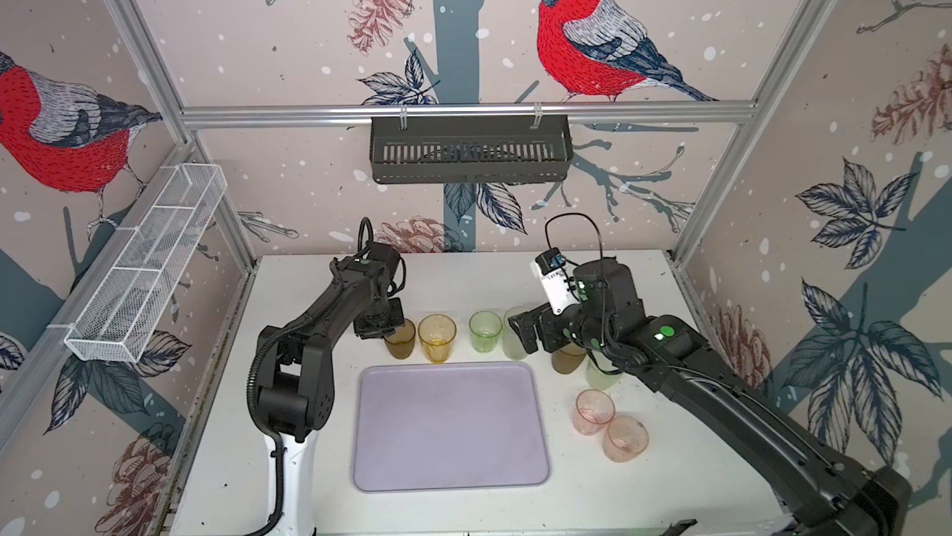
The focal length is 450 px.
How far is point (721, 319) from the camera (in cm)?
109.2
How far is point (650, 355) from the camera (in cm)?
51.5
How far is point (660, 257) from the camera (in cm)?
123.8
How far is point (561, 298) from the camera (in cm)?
67.1
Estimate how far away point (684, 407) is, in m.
0.51
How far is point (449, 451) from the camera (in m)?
0.88
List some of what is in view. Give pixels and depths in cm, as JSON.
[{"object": "lilac plastic tray", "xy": [457, 426], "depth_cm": 91.1}]
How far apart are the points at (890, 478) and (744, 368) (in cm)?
66.1
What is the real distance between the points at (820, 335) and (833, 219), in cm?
20.0
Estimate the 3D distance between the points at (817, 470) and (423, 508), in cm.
60.5
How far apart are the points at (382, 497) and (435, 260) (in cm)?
63.9
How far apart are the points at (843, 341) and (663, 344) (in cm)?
46.8
